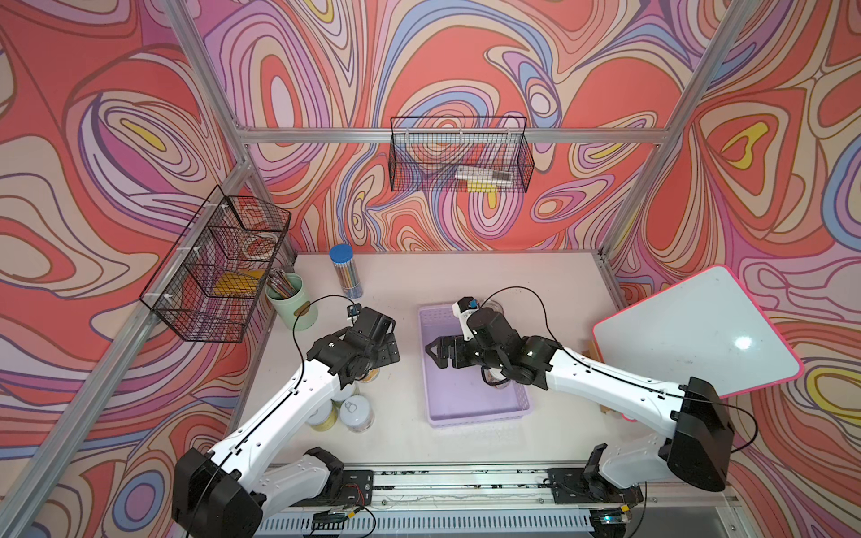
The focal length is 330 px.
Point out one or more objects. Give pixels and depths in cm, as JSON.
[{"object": "silver pull-tab can front", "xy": [356, 413], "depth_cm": 81.0}, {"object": "yellow item in left basket", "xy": [240, 283], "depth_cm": 72.7}, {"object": "items in back basket", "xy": [479, 179], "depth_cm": 92.2}, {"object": "clear tube blue lid", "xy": [341, 256], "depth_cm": 92.9}]
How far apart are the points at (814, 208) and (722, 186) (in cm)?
19.8
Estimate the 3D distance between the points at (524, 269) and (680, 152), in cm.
55.5
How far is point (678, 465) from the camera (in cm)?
44.6
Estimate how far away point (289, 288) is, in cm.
94.9
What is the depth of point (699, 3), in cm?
71.3
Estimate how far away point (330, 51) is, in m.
0.782
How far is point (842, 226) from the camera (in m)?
0.541
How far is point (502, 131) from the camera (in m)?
0.904
